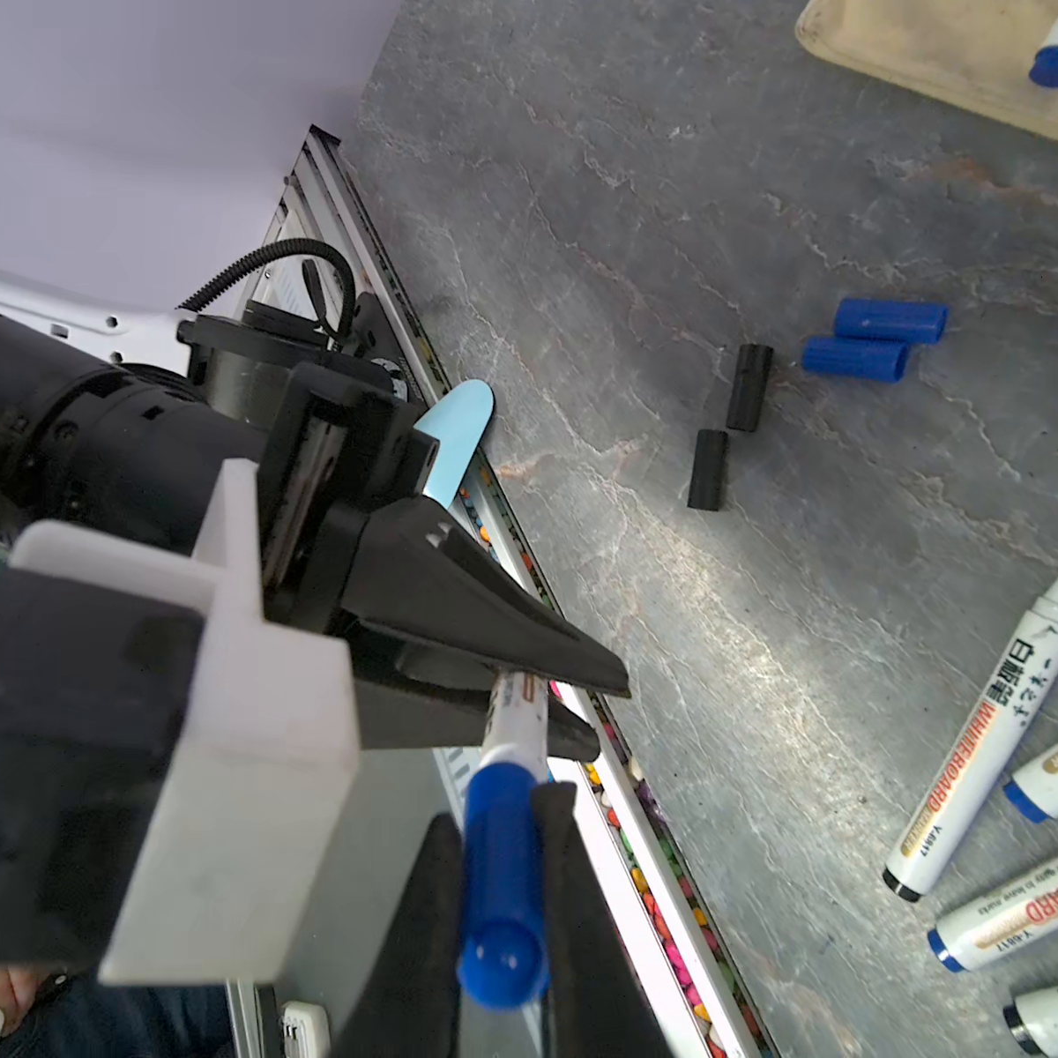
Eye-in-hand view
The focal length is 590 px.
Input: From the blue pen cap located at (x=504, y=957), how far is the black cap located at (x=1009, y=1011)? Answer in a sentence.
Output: A string stretched from the blue pen cap located at (x=504, y=957) to the black cap located at (x=1009, y=1011) would measure 22.0 cm.
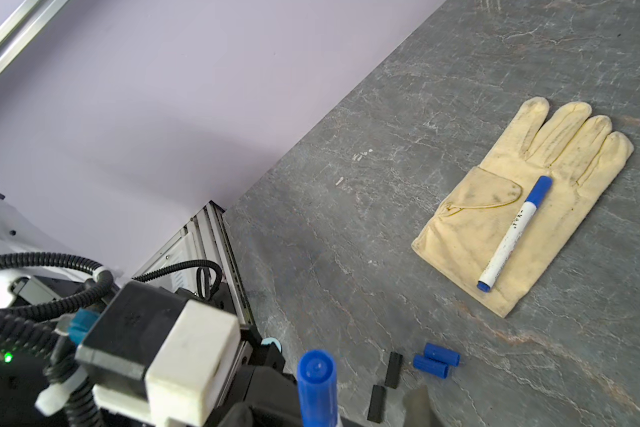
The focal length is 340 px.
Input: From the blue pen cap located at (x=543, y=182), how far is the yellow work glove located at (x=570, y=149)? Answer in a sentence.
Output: A string stretched from the blue pen cap located at (x=543, y=182) to the yellow work glove located at (x=570, y=149) would measure 5.3 cm.
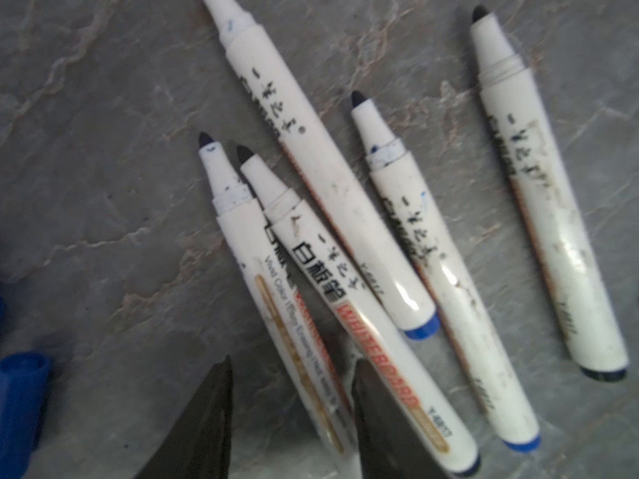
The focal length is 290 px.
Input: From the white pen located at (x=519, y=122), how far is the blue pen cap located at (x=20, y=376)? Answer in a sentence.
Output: A string stretched from the white pen located at (x=519, y=122) to the blue pen cap located at (x=20, y=376) would measure 16.7 cm.
